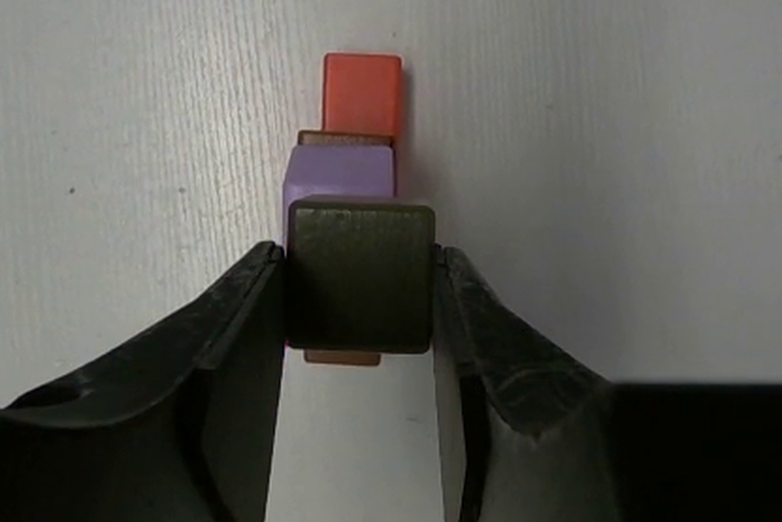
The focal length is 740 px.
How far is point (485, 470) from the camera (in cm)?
7.8
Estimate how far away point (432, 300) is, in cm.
14.6
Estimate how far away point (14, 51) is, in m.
0.31
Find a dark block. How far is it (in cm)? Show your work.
Position in the image: (360, 253)
Edges: (357, 349), (363, 198)
Size in pixels = √((363 - 357)² + (349 - 198)²) = 151 px
Real size ≈ 3.0 cm
Depth = focal length × real size / size in pixels = 740 × 3.0 / 151 = 14.7 cm
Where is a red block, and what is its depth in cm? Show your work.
Position in the image: (366, 83)
Edges: (325, 94), (402, 97)
Size in pixels = √((402 - 325)² + (97 - 94)²) = 77 px
Real size ≈ 3.0 cm
Depth = focal length × real size / size in pixels = 740 × 3.0 / 77 = 28.8 cm
